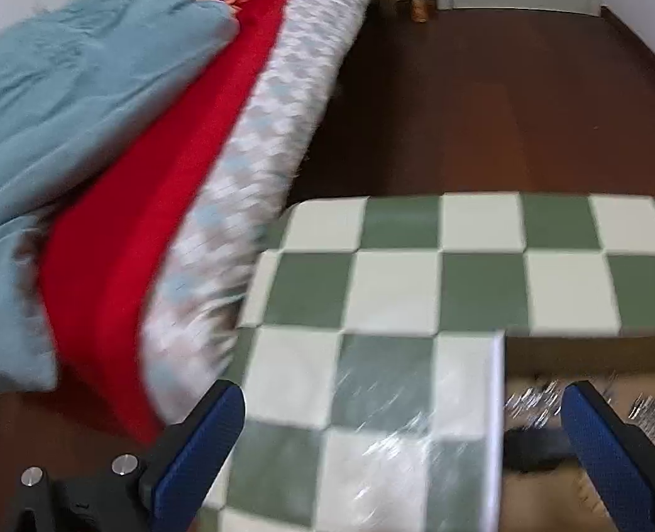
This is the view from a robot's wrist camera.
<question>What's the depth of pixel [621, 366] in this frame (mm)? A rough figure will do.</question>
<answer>The depth is 203 millimetres.</answer>
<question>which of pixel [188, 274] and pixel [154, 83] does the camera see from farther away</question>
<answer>Pixel [154, 83] is farther.</answer>
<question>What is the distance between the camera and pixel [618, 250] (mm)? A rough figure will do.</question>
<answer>268 millimetres or so.</answer>
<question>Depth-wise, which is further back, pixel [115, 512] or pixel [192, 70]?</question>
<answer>Pixel [192, 70] is the more distant one.</answer>
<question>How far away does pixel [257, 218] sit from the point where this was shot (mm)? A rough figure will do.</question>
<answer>440 millimetres from the camera.</answer>
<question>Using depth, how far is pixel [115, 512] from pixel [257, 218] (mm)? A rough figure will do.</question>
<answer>399 millimetres or so.</answer>
